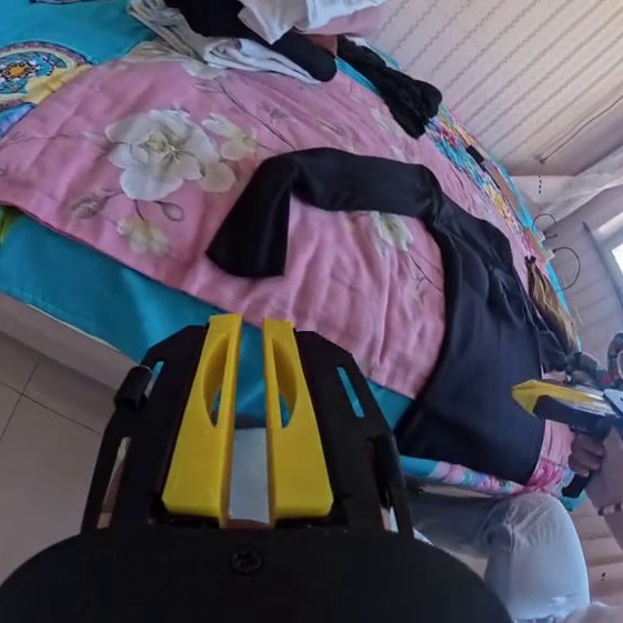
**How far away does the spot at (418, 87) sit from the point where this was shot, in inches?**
roughly 37.7 inches

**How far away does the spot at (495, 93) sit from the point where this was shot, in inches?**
roughly 62.8 inches

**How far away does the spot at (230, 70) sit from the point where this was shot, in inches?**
roughly 16.6 inches

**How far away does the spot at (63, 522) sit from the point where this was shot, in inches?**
roughly 17.2 inches

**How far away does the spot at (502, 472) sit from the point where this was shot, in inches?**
roughly 20.0 inches

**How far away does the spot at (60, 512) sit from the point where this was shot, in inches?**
roughly 17.5 inches

